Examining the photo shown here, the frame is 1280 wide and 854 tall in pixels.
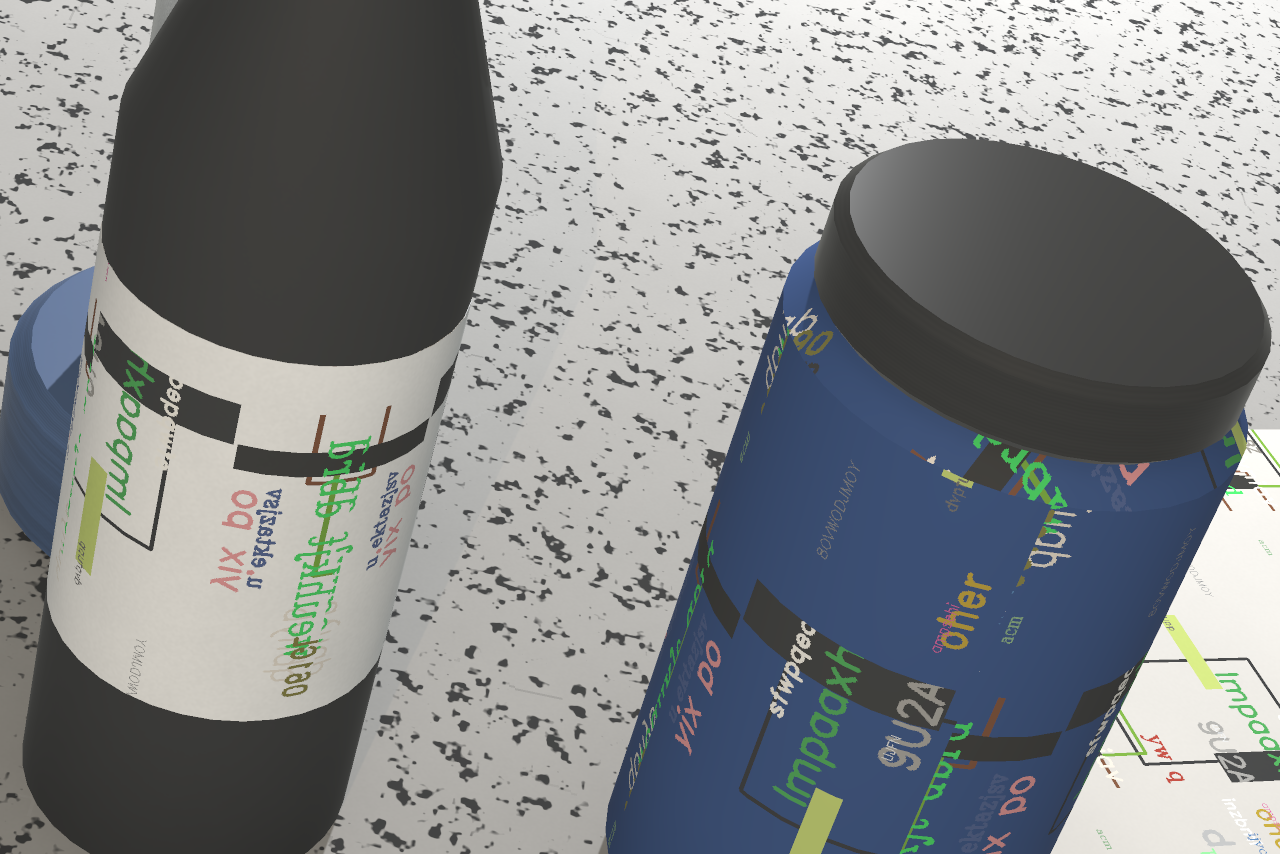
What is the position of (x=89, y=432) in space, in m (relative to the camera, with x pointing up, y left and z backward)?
(-0.001, 0.089, -0.417)

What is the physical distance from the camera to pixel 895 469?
396mm

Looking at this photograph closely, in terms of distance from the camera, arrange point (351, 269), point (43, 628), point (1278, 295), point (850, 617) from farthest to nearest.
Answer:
point (1278, 295), point (43, 628), point (850, 617), point (351, 269)

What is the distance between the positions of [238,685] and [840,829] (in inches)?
4.08

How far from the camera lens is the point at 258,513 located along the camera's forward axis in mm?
408

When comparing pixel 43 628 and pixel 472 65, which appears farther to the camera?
pixel 43 628

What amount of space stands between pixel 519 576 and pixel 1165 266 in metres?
0.181

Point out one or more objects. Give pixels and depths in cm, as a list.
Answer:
- jar (946, 514): 39.5 cm

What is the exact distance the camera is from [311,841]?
46.9 centimetres

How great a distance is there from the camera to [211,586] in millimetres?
417

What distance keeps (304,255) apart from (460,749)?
15.1 cm

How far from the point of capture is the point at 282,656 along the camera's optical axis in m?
0.429

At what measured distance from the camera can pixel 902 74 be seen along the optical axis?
78.6cm

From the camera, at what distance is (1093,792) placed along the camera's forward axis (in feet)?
1.655

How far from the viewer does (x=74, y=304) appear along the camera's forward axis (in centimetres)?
52.7

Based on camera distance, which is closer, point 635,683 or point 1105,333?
point 1105,333

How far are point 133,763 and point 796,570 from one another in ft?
0.394

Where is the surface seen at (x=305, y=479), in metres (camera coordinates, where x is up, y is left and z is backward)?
(-0.008, 0.053, -0.406)
